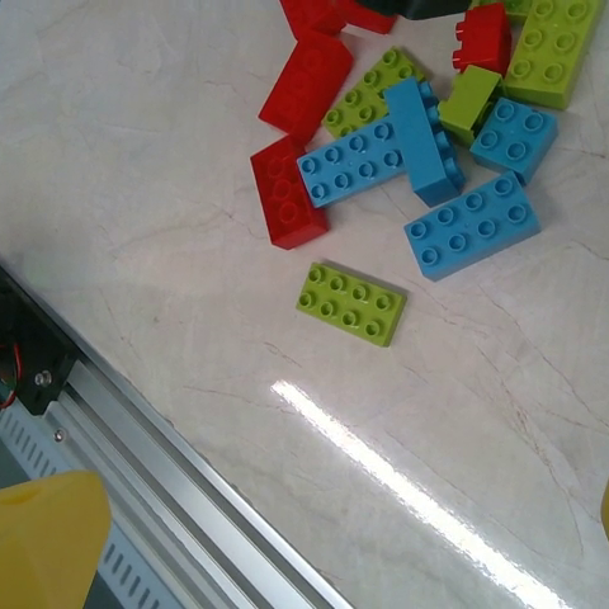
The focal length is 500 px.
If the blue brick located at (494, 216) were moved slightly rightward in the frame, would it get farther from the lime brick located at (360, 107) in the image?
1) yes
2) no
1
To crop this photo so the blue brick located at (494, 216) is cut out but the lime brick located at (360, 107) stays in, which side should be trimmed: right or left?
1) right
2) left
1
